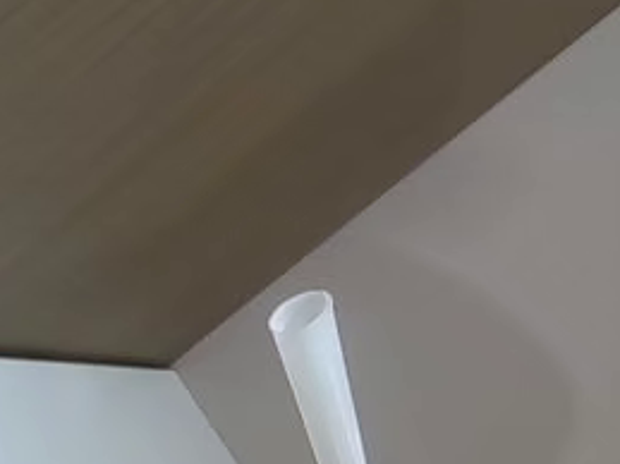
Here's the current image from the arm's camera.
**Out of point column 532, row 175 and point column 17, row 156, which one is the farther away?
a. point column 532, row 175
b. point column 17, row 156**
a. point column 532, row 175

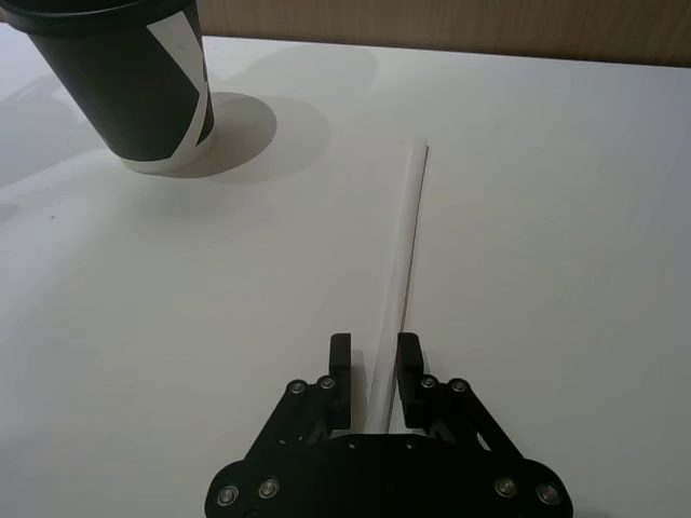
**Out of point column 545, row 397 and the straw at column 400, row 254, which one is the farther away?
a. the straw at column 400, row 254
b. point column 545, row 397**
a. the straw at column 400, row 254

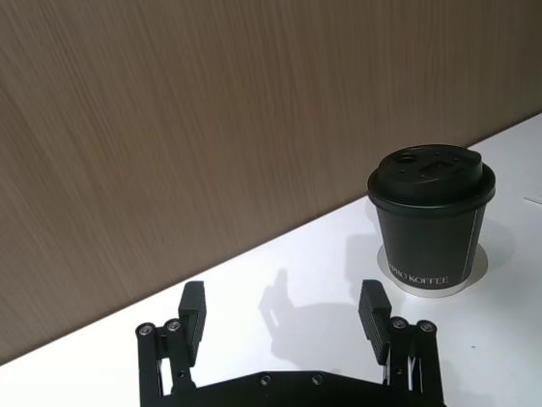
**Out of point column 497, row 299 and point column 107, row 262, which one is the farther away?
a. point column 497, row 299
b. point column 107, row 262**
b. point column 107, row 262

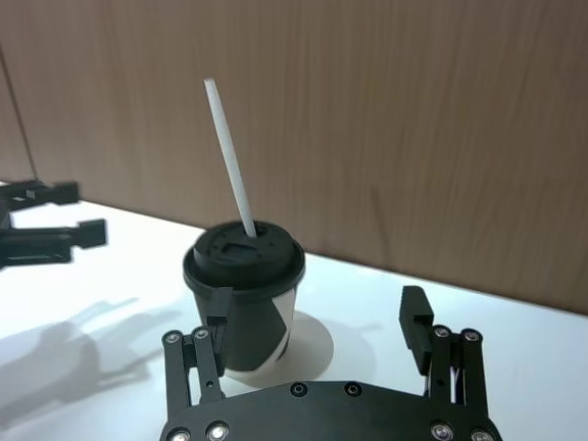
**Out of point column 264, row 216 and the cup at column 245, row 288, which one is the farther away?
a. the cup at column 245, row 288
b. point column 264, row 216**
b. point column 264, row 216

